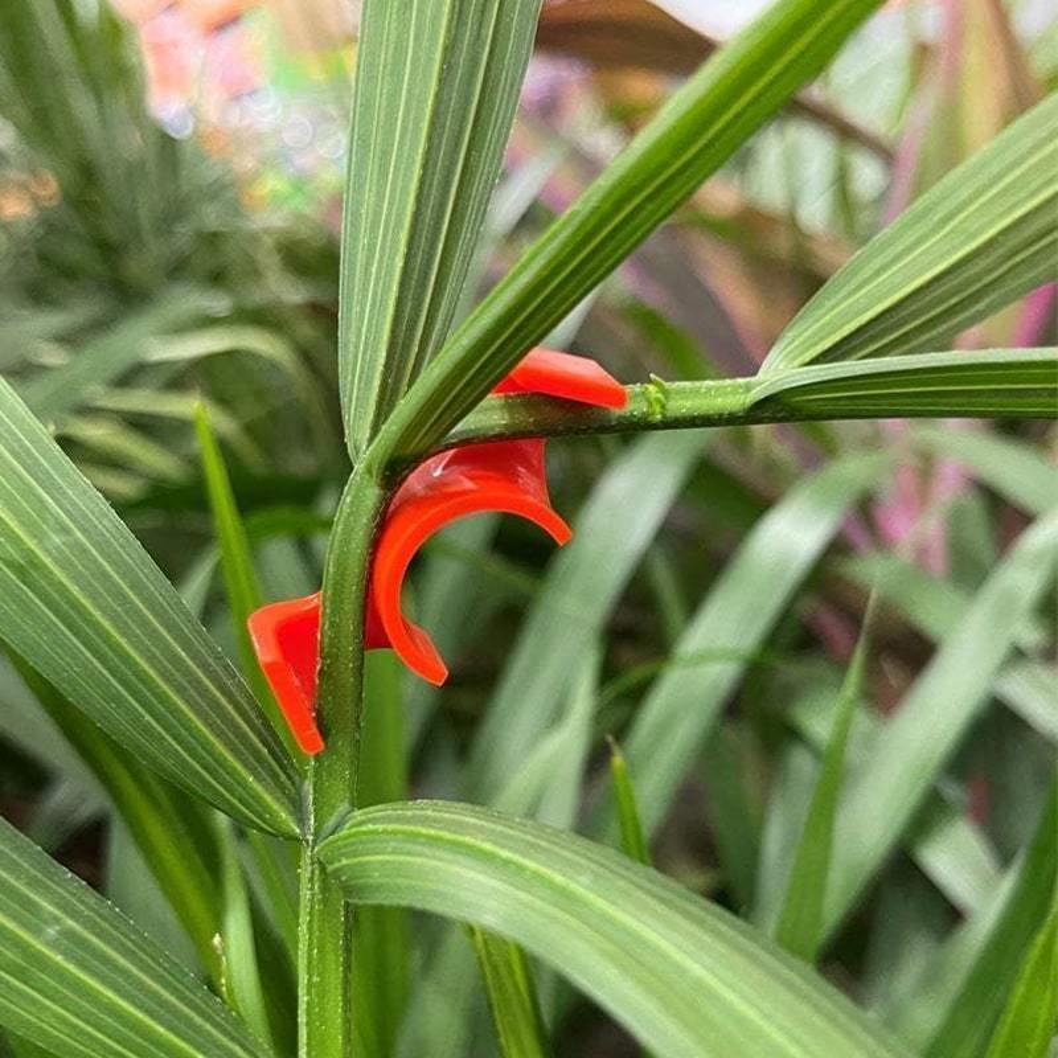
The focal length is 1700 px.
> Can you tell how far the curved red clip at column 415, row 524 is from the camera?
13.0 cm, roughly.
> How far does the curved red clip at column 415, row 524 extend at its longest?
It's about 3.6 cm long.
